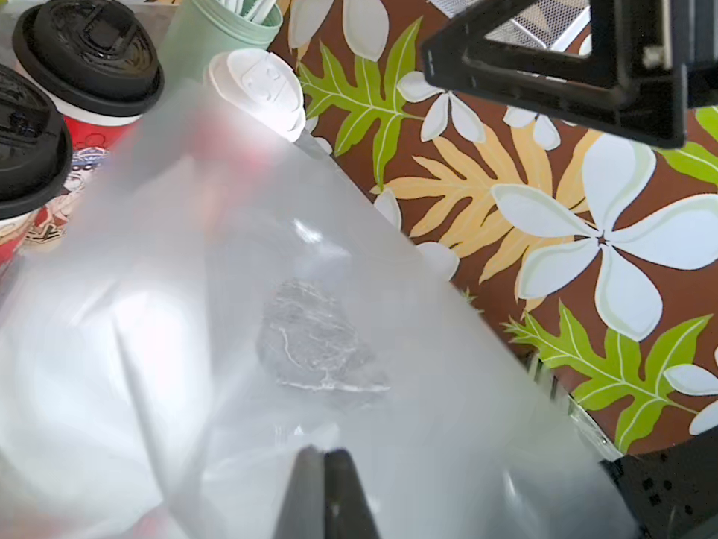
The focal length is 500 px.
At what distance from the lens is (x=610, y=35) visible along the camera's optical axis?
154 mm

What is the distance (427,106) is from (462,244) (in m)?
0.20

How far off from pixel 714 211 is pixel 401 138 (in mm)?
396

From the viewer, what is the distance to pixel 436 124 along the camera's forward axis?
72.0 centimetres

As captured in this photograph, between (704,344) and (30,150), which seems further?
(704,344)

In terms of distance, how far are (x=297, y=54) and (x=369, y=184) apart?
231 millimetres

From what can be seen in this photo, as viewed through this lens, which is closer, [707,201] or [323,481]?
[323,481]

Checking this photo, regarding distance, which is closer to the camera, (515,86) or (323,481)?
(323,481)

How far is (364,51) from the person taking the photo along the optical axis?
724 mm

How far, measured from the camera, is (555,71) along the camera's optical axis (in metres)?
0.17

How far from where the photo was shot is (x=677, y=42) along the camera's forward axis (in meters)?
0.13

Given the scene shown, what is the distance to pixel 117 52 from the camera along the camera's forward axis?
0.918 ft

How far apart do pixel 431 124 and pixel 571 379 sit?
0.40m

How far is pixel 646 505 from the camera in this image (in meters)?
0.43

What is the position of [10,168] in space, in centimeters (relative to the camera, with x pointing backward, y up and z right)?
(-20.2, 4.1, -15.1)

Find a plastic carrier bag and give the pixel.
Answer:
[194,390]

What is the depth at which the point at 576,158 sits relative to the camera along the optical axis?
65.8 centimetres

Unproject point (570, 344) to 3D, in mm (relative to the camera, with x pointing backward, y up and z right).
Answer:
(-763, -94, 299)
